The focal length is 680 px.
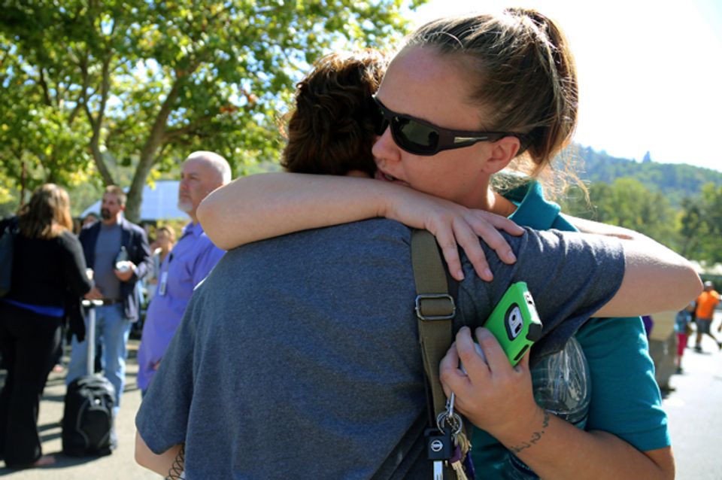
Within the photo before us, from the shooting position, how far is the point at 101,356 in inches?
312

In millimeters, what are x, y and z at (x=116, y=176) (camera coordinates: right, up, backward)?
(-25399, 6614, -71000)

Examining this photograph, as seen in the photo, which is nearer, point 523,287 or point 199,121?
point 523,287

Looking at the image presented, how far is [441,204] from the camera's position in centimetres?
127

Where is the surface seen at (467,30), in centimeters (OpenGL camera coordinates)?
(20, 39, -128)

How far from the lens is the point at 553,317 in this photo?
120 cm

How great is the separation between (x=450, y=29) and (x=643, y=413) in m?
0.82

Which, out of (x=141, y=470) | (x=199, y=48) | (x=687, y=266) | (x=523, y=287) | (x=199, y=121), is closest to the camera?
(x=523, y=287)

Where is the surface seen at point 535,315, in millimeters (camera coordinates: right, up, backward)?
(269, -116, -1049)

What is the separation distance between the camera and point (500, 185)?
1.68 meters

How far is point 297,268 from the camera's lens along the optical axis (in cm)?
120

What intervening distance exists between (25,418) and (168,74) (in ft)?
32.8

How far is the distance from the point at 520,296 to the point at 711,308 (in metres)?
20.2

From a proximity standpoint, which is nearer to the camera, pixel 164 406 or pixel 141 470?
pixel 164 406

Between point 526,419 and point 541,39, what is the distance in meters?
0.71

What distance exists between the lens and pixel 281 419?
1.17 metres

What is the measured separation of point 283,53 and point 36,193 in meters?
7.80

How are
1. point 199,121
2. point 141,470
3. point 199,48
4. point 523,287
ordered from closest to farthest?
1. point 523,287
2. point 141,470
3. point 199,48
4. point 199,121

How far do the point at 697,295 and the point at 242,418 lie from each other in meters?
0.93

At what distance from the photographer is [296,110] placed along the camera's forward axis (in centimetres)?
153

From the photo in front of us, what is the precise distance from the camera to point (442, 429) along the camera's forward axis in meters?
1.14

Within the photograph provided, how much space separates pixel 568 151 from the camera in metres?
1.65

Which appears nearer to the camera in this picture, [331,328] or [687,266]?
[331,328]
